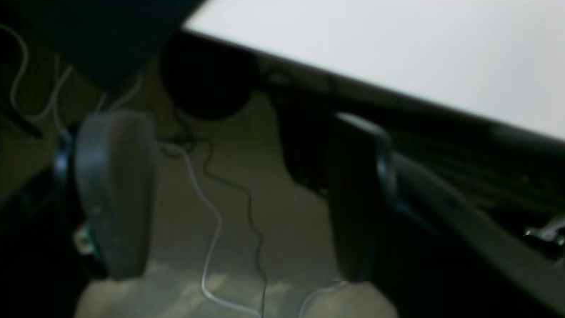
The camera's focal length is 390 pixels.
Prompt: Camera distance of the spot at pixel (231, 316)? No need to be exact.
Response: 112 cm.

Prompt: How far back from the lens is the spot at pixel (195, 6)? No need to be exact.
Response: 15 cm.

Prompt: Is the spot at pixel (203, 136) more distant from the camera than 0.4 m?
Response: Yes.

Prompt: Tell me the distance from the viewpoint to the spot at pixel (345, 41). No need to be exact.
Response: 18 cm.

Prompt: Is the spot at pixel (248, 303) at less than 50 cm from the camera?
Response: No.

